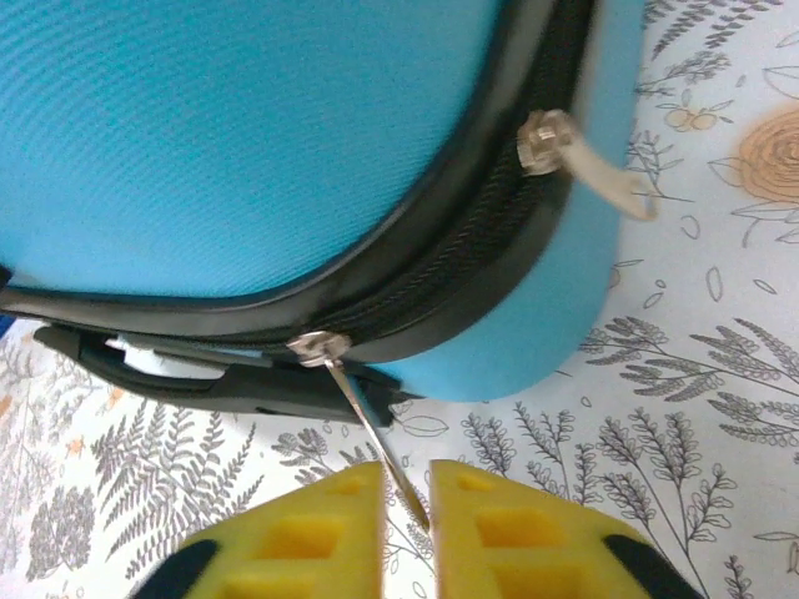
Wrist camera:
From the end effector fingertips to the black side handle at (290, 389) it is 6.4cm.
From the end effector fingertips to the black zipper track at (481, 233) it is 4.9cm.
